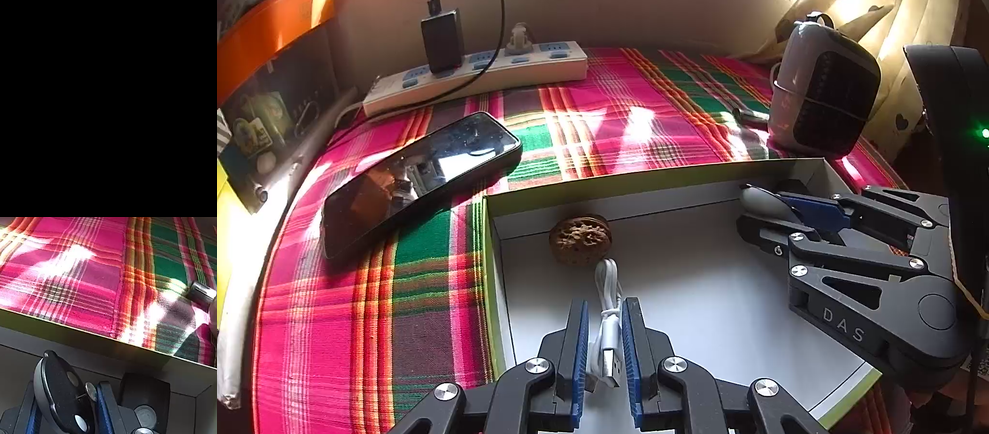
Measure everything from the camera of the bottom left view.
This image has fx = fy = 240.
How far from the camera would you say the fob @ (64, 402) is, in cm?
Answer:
That's 9.7 cm.
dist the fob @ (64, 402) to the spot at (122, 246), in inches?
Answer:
It's about 7.5 in.
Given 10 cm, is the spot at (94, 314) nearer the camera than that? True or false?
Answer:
False
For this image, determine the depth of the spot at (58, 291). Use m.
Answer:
Looks like 0.182 m.
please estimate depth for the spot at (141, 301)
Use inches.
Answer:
It's about 7.8 in away.
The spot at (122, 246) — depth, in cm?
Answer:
Close to 24.6 cm.
